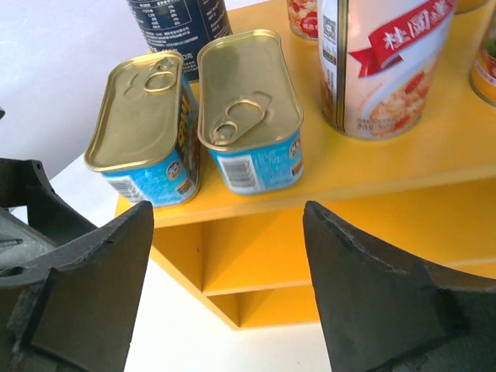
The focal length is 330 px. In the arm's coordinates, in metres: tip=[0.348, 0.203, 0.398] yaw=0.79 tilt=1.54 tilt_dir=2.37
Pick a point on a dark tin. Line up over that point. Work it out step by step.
Dark tin: pixel (170, 9)
Spot straight below the gripper: (300, 347)
Gap right in the image ~ -0.037 m
Gap up in the image ~ 0.154 m
Image right, in the arm's axes = (cos(yaw), sin(yaw)) = (cos(0.79), sin(0.79)) = (0.704, 0.710)
Image up, in the arm's axes = (-sin(yaw), cos(yaw)) = (-0.710, 0.704)
Move = gap right * image right + gap up * image up = -0.037 * (0.704, 0.710) + 0.154 * (-0.710, 0.704) = (-0.135, 0.082) m
Target = tip + move = (0.348, 0.203) + (-0.135, 0.082) = (0.213, 0.285) m
Length of the move = sqrt((-0.135)**2 + 0.082**2) = 0.158 m
Lined up before moving (within 0.02 m)? 0.158 >= 0.02, so no
